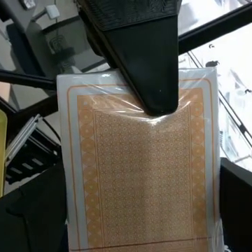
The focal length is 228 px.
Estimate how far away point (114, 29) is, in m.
0.084
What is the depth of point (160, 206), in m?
0.091
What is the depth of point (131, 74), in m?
0.083
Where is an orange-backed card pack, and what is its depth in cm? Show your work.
Position in the image: (145, 168)
Edge pixels: (64, 166), (219, 159)
Size in pixels = √((219 - 64)² + (166 - 159)²) = 155 px
Real size ≈ 6.1 cm
Distance from the camera = focal length × real size / size in pixels = 228 × 6.1 / 155 = 9.0 cm
